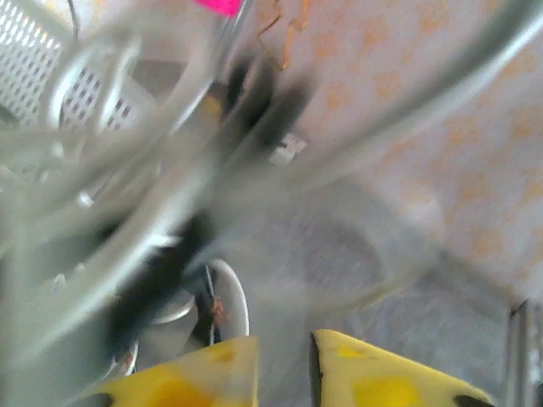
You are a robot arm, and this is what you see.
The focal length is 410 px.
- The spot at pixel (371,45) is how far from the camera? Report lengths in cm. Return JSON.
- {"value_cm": 68.9}
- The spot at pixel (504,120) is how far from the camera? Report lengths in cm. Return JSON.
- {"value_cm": 60.9}
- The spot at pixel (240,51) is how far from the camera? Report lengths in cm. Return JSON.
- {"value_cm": 82.5}
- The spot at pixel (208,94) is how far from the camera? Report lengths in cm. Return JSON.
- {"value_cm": 68.0}
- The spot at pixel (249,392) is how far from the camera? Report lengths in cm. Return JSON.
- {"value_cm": 7.9}
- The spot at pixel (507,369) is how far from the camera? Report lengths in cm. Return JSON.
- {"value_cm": 44.7}
